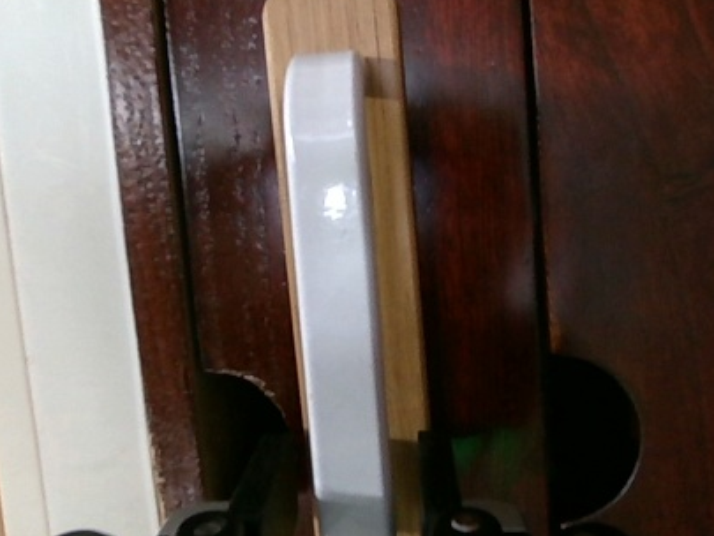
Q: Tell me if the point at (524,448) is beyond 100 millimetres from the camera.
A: Yes
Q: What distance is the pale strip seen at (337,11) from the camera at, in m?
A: The camera is 0.140 metres from the pale strip seen at (337,11).
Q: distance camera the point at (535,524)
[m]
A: I'd estimate 0.161 metres.
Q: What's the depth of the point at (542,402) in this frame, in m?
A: I'd estimate 0.155 metres.
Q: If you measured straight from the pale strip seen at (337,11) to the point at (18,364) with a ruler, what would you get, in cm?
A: Around 11.4 centimetres, point to point.
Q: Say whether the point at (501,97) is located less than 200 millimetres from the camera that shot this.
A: Yes
